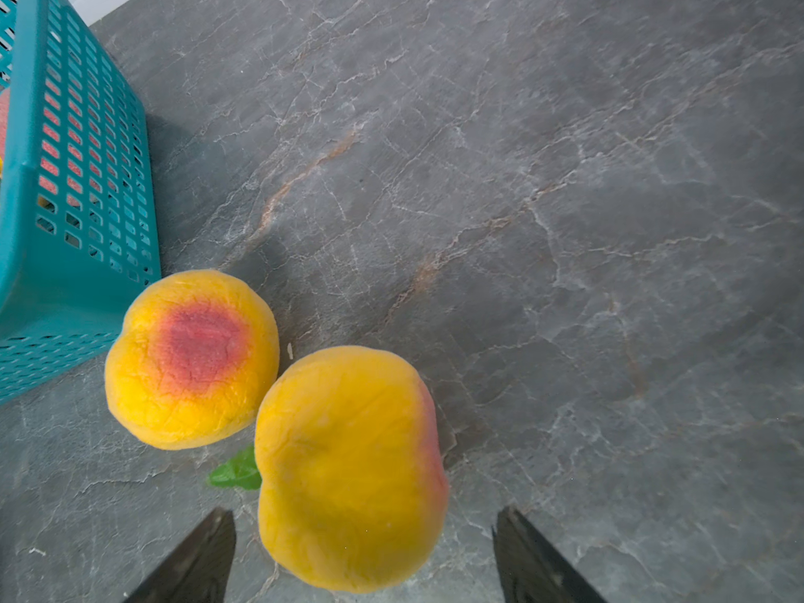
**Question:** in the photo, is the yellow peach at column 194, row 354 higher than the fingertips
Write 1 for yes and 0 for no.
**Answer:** 1.

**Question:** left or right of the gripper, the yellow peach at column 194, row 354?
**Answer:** Left.

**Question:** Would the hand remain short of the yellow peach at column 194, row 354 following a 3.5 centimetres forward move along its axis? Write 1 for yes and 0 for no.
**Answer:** 1

